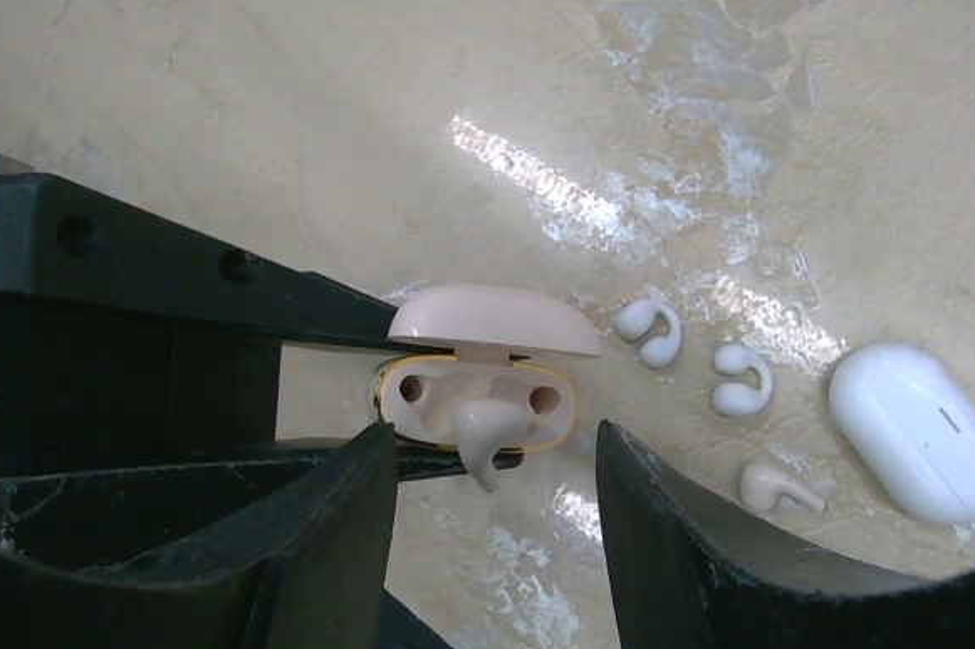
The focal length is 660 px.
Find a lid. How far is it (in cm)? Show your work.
Pixel: (514, 321)
Endpoints: (397, 313), (593, 327)
Span in the image = √((593 − 397)² + (327 − 313)²) = 196 px
Actual span ≈ 4.7 cm
Distance from the camera = focal length × actual span / span in the image = 660 × 4.7 / 196 = 15.8 cm
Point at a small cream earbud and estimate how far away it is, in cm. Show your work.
Pixel: (764, 485)
Endpoints: (740, 488), (809, 488)
Span in the image = 809 − 740 = 69 px
Actual span ≈ 2.4 cm
Distance from the camera = focal length × actual span / span in the image = 660 × 2.4 / 69 = 23.0 cm
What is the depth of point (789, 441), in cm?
25.3
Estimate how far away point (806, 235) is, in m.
0.255
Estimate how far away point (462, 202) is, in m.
0.297
